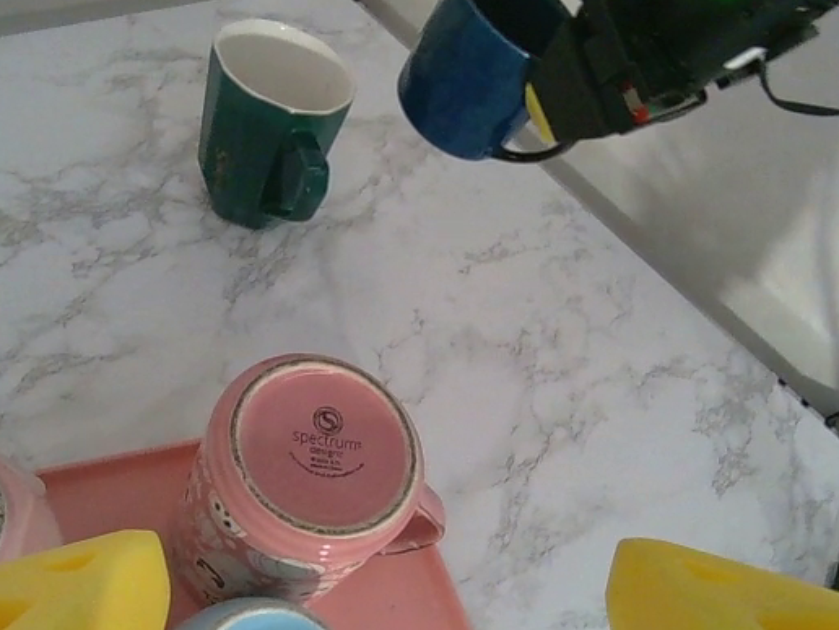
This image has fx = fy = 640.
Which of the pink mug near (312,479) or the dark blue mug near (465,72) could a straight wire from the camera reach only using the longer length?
the dark blue mug
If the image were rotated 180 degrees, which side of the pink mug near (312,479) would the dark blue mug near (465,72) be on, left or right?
left
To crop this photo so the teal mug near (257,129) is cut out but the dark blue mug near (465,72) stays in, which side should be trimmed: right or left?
left
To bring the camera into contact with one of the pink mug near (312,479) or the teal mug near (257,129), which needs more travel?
the teal mug
